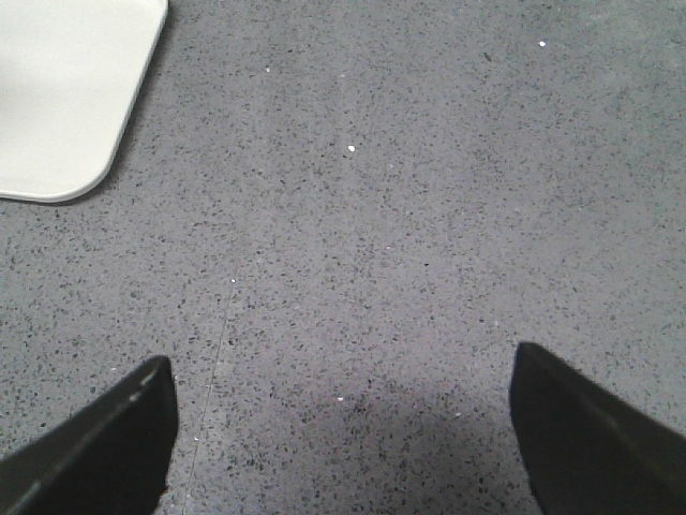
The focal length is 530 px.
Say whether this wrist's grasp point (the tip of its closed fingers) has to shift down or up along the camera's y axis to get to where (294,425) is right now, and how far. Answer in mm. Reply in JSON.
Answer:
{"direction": "down", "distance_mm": 65}

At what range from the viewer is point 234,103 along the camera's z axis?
392 millimetres

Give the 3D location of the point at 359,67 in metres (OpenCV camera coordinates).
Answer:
(0.016, -0.141, 0.420)

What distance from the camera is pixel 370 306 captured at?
32.0cm

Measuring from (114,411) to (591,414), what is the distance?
7.7cm

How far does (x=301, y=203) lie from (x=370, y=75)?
132 mm

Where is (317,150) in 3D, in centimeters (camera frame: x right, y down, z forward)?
(-1.6, -6.7, 37.6)

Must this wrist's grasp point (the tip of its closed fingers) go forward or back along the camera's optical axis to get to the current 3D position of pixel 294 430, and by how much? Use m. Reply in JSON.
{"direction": "forward", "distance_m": 0.166}

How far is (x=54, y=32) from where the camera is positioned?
41.2 cm

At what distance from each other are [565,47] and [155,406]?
459 millimetres

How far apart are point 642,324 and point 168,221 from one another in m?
0.303

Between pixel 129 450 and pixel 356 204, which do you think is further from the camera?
pixel 356 204

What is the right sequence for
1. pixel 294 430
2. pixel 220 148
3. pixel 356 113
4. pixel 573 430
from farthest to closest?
pixel 356 113, pixel 220 148, pixel 294 430, pixel 573 430

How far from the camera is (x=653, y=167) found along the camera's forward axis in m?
0.390

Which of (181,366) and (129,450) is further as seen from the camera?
(181,366)

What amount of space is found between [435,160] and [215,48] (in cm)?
19.5

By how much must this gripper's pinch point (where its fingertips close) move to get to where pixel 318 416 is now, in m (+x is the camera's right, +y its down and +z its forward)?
(-0.014, 0.061, 0.171)

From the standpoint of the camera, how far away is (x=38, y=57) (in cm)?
39.8

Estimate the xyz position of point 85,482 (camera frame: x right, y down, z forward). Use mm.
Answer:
(-36, 34, 75)

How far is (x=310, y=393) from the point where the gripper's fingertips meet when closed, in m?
0.184

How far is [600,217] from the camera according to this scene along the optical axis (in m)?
0.365

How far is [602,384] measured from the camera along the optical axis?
12.10 inches

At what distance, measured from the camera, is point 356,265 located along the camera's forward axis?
33.3cm

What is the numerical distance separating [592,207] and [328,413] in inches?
9.07

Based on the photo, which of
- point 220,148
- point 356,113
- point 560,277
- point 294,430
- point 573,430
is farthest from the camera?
point 356,113

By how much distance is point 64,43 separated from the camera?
40.8cm

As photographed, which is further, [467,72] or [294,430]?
[467,72]
